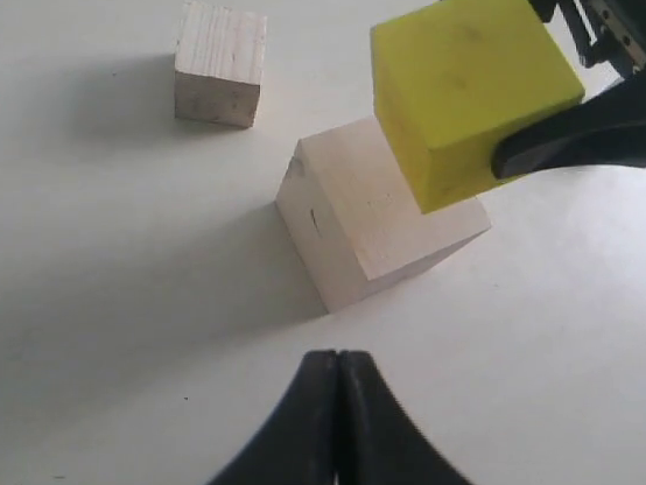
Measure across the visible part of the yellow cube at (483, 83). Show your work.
Actual size ≈ 6.9 cm
Edge pixels: (384, 129), (559, 49)
Size in pixels = √((559 − 384)² + (129 − 49)²) = 192 px
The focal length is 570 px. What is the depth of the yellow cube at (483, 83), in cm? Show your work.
Depth = focal length × actual size ÷ size in pixels = 570 × 6.9 ÷ 192 = 20.5 cm
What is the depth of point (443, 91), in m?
0.20
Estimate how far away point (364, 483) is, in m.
0.07
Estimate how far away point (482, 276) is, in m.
0.38
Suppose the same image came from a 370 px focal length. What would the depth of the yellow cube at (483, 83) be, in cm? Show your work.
Depth = focal length × actual size ÷ size in pixels = 370 × 6.9 ÷ 192 = 13.3 cm
